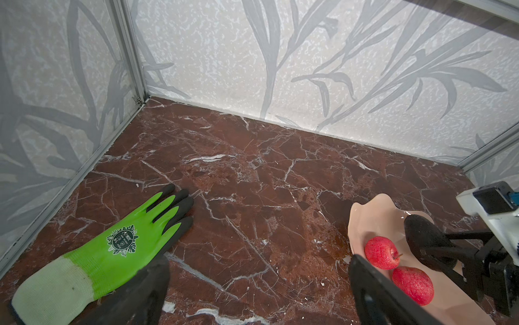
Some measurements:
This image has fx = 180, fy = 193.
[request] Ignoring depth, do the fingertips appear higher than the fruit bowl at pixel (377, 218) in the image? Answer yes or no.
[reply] no
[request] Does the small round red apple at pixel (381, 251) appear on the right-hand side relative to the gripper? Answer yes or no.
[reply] yes
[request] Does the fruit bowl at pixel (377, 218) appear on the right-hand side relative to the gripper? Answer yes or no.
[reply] yes
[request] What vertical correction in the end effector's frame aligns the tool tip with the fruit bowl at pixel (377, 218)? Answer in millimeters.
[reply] 205 mm down
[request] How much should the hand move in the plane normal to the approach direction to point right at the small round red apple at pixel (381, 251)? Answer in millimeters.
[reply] 234 mm right, 207 mm down
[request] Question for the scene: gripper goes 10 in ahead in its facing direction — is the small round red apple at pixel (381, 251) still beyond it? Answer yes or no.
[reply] no
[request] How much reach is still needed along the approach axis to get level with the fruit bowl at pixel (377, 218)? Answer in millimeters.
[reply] 251 mm
